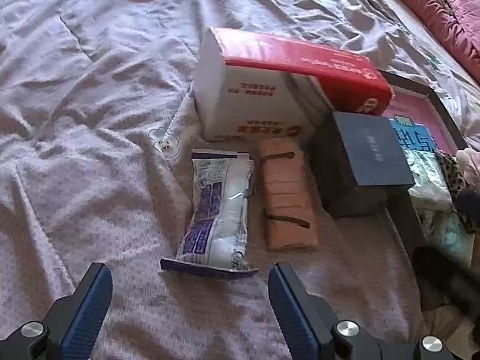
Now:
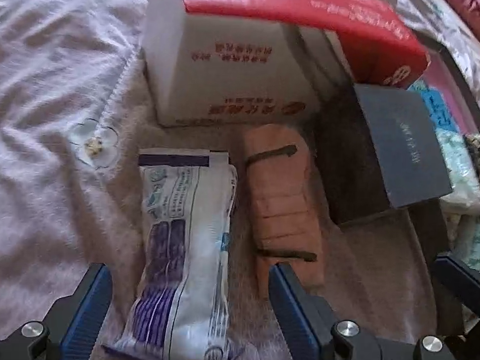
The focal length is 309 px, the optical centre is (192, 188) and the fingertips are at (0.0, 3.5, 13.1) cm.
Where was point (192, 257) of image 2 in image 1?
[225, 201]
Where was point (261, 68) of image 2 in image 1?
[270, 100]
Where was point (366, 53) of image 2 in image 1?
[340, 90]
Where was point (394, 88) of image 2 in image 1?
[366, 115]
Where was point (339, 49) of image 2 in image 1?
[319, 87]
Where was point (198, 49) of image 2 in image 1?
[232, 86]
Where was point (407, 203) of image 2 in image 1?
[375, 188]
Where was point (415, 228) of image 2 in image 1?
[393, 220]
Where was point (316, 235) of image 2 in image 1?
[309, 210]
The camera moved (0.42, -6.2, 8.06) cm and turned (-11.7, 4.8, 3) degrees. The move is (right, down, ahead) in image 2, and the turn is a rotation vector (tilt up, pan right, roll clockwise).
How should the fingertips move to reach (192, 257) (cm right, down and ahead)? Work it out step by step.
Same point in image 1: (225, 201)
Lens distortion: small
With the camera's turn undone = (225, 201) rotated by (11.7, -4.8, -3) degrees = (198, 136)
Disparity in y = 136 − 257 = -121 px
Pixels from centre = 136 − 188 = -52 px
Depth = (focal length × move down − pixels from centre × move ahead) ÷ disparity = (309 × (-6.2) − (-52) × 8.06) ÷ (-121) = (-1915.8 − (-419.12)) ÷ (-121) = -1496.68 ÷ (-121) = 12.4 cm
Right of the camera = (x − centre x) × depth ÷ focal length = (192 − 192) × 12.4 ÷ 309 = 0.0 cm
Down from the camera = (y − centre y) × depth ÷ focal length = (257 − 188) × 12.4 ÷ 309 = 2.8 cm
Offset = (right, down, depth) − fingertips = (0.0, 2.8, 12.4) − (0.0, 3.5, 13.1) = (0.0, -0.7, -0.7) cm
Between the fingers? yes
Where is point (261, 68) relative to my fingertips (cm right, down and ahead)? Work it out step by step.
Same point in image 1: (270, 100)
Lens distortion: large, but it has little effect on this depth
With the camera's turn undone = (270, 100) rotated by (11.7, -4.8, -3) degrees = (242, 25)
Disparity in y = 25 − 68 = -43 px
Pixels from centre = 25 − 188 = -163 px
Depth = (focal length × move down − pixels from centre × move ahead) ÷ disparity = (309 × (-6.2) − (-163) × 8.06) ÷ (-43) = (-1915.8 − (-1313.78)) ÷ (-43) = -602.02 ÷ (-43) = 14.0 cm
Right of the camera ≈ 3.4 cm
Down from the camera ≈ -5.8 cm
Offset = (right, down, depth) − fingertips = (3.4, -5.8, 14.0) − (0.0, 3.5, 13.1) = (3.4, -9.3, 0.9) cm
Between the fingers? no
